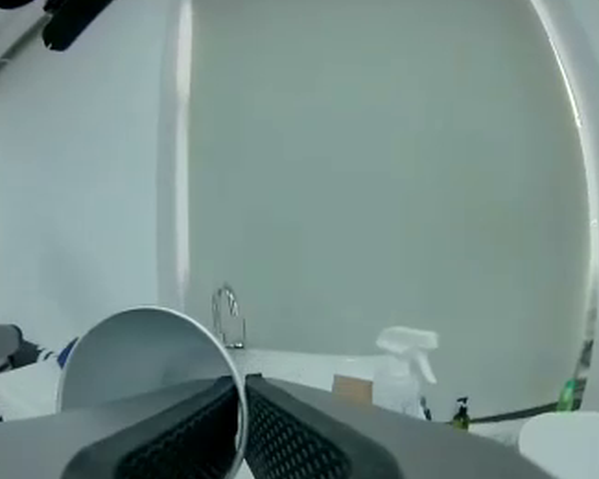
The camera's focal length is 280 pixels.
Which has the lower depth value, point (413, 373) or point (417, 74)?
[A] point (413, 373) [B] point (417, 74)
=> [A]
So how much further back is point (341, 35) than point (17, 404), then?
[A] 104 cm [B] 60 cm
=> [B]
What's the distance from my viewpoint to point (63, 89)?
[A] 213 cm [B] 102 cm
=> [B]
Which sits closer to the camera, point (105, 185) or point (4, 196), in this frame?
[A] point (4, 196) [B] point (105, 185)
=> [B]
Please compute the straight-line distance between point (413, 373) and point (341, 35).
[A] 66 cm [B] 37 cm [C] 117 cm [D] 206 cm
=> [C]
